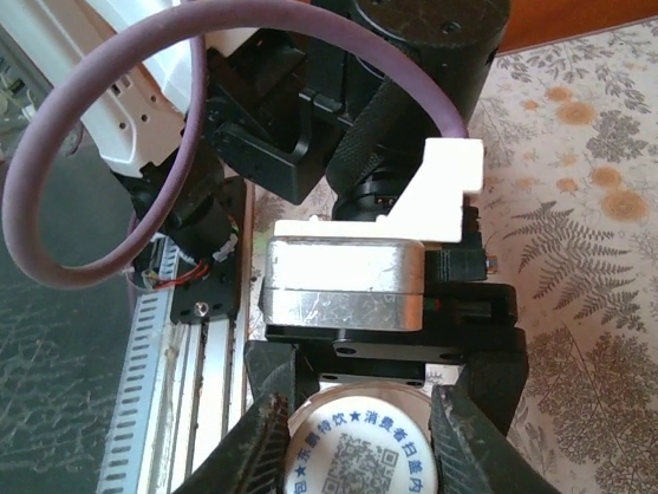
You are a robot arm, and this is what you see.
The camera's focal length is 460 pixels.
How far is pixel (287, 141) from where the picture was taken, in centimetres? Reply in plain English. Along the camera's viewing axis, pixel (287, 141) is 23.9 cm out.
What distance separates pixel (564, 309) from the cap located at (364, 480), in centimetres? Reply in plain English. A string stretched from pixel (564, 309) to the cap located at (364, 480) would measure 36.5 cm.
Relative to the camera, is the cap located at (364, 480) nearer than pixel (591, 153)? yes
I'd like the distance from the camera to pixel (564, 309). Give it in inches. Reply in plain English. The camera sees pixel (564, 309) at a depth of 15.4 in.
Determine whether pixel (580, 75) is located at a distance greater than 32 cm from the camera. yes
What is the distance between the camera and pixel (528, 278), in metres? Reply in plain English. From the viewpoint of this photo, pixel (528, 278) is 0.417 m away.
